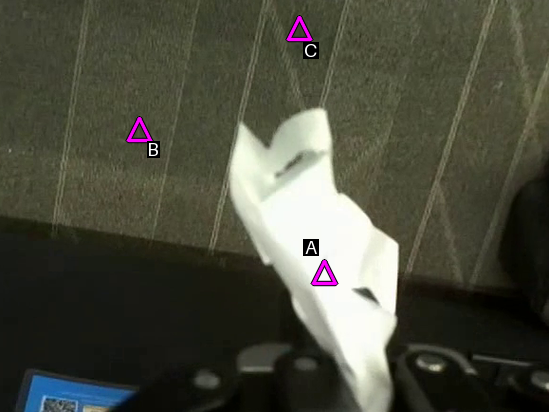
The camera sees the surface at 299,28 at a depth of 93.7 centimeters.
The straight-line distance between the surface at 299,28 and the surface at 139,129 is 24.9 centimeters.
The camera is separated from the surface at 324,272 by 14.3 centimeters.
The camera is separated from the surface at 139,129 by 93.0 centimeters.
